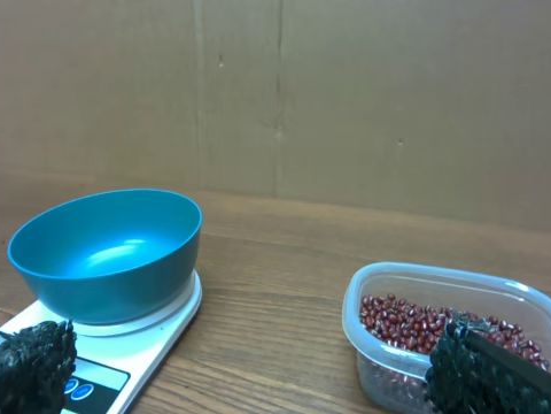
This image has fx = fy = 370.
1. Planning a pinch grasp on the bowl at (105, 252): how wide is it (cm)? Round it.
About 14 cm.
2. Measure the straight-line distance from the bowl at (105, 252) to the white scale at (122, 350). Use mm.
About 130 mm.
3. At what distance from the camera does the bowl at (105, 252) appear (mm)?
About 407 mm.
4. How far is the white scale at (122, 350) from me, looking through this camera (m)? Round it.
About 0.31 m.
